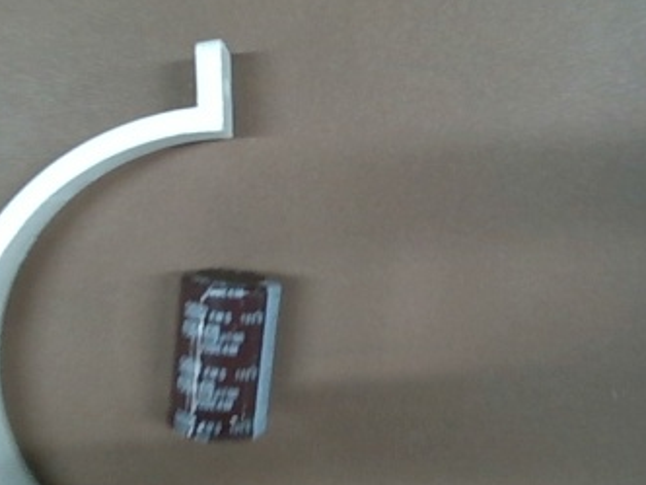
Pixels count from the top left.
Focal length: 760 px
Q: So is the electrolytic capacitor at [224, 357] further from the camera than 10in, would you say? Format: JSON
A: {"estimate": false}
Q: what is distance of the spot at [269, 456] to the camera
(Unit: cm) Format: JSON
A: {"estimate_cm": 24.7}
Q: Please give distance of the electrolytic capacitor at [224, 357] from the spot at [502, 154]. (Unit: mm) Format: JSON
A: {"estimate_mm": 106}
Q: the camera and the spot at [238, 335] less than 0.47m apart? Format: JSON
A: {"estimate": true}
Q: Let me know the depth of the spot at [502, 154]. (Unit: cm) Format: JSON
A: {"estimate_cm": 23.9}
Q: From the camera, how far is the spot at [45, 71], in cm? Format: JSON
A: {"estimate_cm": 22.8}
